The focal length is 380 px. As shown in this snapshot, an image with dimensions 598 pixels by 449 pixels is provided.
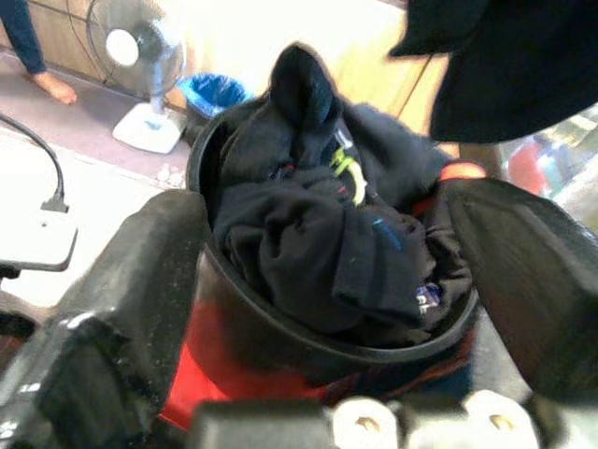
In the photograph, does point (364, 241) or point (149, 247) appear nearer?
point (149, 247)

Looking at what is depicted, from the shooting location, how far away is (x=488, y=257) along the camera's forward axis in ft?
0.271

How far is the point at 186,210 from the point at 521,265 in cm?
6.8

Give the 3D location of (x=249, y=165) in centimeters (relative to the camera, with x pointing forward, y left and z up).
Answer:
(30.8, 4.1, 4.4)

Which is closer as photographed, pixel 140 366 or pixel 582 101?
pixel 140 366

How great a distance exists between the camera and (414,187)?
375 mm

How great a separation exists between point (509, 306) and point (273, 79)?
0.263 m

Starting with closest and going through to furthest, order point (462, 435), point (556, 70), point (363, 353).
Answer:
point (462, 435) → point (556, 70) → point (363, 353)

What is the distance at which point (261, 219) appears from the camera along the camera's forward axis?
25.7cm

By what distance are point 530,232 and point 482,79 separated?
0.336 ft

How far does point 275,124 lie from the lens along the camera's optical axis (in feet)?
1.024

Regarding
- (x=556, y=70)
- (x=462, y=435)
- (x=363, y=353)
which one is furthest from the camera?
(x=363, y=353)

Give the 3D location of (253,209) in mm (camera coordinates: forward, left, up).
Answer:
(261, 32, 7)

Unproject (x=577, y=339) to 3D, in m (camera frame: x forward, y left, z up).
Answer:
(0.061, -0.045, -0.020)

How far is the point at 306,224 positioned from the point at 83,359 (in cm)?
18.6

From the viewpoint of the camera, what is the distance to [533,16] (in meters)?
0.135

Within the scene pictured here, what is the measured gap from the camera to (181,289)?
0.078m

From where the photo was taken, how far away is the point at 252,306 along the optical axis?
0.229 metres

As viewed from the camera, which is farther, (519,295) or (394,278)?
(394,278)

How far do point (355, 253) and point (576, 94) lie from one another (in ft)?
0.429

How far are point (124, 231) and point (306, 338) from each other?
0.563ft

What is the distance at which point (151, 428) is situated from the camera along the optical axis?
0.068m

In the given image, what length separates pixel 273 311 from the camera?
0.748ft
